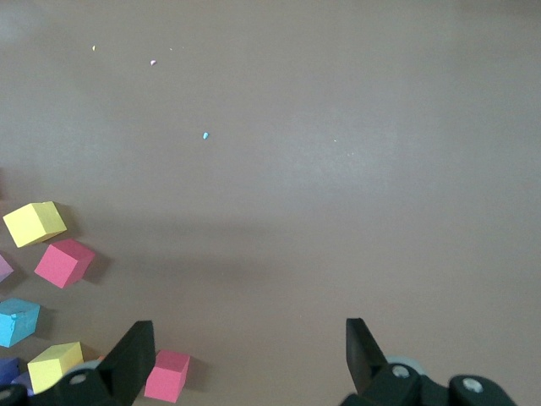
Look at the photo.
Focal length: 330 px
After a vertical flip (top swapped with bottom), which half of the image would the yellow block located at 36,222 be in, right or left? Left.
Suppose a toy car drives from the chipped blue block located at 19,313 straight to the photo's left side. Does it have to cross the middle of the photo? No.
